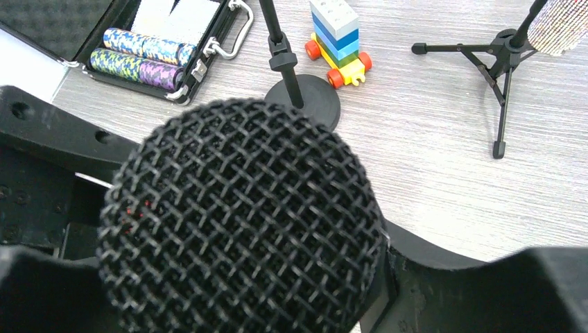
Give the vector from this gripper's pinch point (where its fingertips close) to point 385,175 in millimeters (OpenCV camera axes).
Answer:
(118, -7, 235)

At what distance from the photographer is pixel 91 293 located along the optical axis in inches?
1.79

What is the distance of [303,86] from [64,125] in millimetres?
332

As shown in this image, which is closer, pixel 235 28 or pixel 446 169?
pixel 446 169

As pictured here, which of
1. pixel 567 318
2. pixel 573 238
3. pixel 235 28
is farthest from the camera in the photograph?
pixel 235 28

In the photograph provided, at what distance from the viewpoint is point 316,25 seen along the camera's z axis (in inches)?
15.68

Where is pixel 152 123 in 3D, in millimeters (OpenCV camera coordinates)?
(-230, -70, 478)

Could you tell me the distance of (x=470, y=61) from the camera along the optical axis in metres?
0.415

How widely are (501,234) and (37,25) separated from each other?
2.349ft

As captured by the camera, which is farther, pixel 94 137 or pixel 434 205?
pixel 434 205

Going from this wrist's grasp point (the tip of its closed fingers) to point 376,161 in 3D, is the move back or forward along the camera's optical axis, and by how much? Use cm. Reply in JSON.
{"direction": "forward", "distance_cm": 24.3}

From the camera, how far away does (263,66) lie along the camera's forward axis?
1.559 feet

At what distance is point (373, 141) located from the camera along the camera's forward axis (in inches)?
15.84

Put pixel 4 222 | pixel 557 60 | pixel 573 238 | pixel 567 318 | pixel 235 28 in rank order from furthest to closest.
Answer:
1. pixel 235 28
2. pixel 557 60
3. pixel 573 238
4. pixel 4 222
5. pixel 567 318

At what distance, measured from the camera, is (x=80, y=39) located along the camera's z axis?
507mm

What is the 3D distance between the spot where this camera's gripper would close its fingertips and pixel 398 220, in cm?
25.3

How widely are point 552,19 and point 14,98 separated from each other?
1.087 feet

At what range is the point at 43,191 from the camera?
0.442ft

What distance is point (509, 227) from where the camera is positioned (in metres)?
0.339

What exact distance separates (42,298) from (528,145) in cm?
45.8

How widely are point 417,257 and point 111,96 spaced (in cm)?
58.0

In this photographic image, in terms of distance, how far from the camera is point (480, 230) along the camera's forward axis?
344 millimetres

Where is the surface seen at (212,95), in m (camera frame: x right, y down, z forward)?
(-0.132, -0.114, 0.475)

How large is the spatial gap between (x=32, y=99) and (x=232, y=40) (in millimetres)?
419

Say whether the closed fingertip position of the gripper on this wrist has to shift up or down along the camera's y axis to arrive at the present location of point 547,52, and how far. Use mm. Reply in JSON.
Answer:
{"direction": "up", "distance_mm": 111}

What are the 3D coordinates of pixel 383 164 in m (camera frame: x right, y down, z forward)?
(0.114, -0.004, 0.389)

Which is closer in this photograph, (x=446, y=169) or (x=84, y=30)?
(x=446, y=169)
